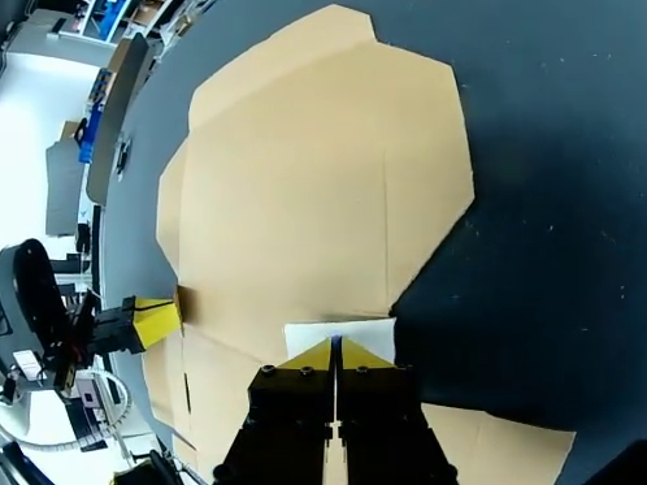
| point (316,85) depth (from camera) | 13.4 centimetres |
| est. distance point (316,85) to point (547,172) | 12.2 centimetres |
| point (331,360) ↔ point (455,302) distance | 5.0 centimetres |
